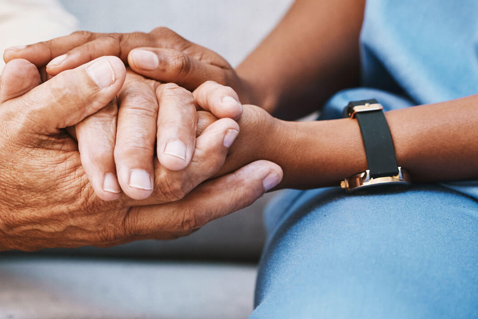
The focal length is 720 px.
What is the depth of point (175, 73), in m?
0.45
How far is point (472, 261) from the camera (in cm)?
36.6
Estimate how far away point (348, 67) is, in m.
0.54
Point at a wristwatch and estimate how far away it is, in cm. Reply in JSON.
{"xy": [374, 150], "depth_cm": 41.2}
